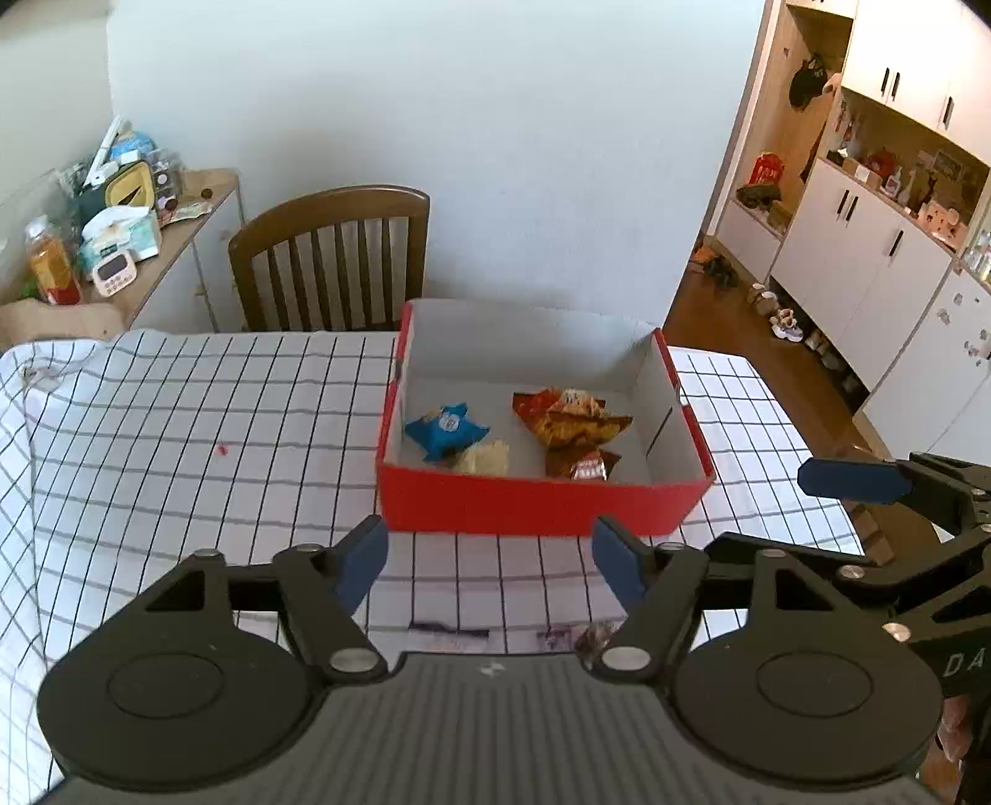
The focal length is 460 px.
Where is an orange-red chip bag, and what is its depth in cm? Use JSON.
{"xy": [567, 418], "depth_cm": 44.0}
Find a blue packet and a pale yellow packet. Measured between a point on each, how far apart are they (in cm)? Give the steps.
Blue packet: pixel (445, 432), depth ≈ 43.8 cm
Pale yellow packet: pixel (484, 460), depth ≈ 42.6 cm
Gap across the image ≈ 4.5 cm
Depth gap = 43.8 − 42.6 = 1.2 cm
Total distance = √(gap across the image² + depth gap²) = √(4.5² + 1.2²) = 4.7 cm
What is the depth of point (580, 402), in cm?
44.9
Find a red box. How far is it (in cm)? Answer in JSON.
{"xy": [539, 505], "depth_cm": 37.0}
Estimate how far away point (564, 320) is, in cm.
49.4
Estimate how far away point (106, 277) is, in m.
0.541
